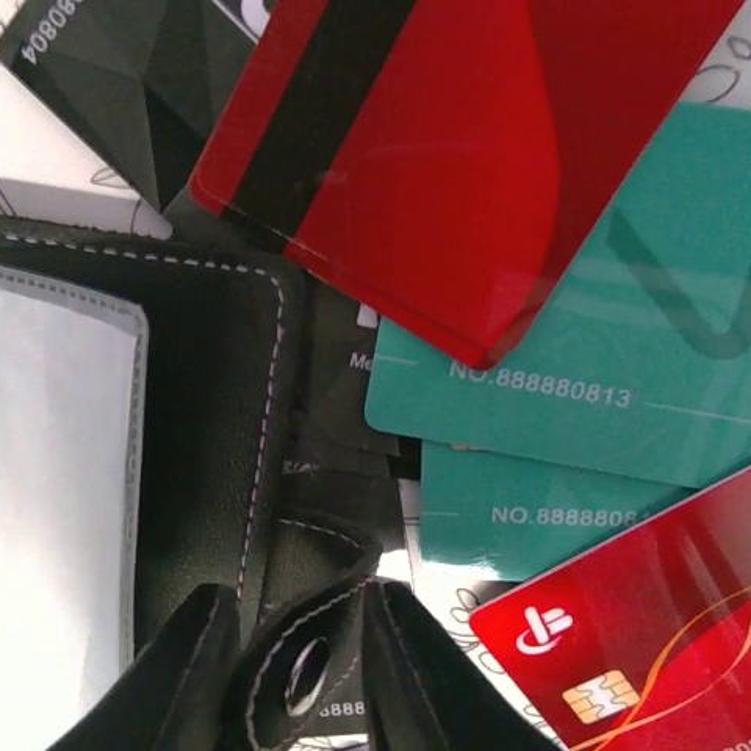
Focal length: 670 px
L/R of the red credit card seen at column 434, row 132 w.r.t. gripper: Right
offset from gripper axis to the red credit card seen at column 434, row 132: 0.017 m to the right, 0.063 m up
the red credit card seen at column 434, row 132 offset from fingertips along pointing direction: 0.030 m
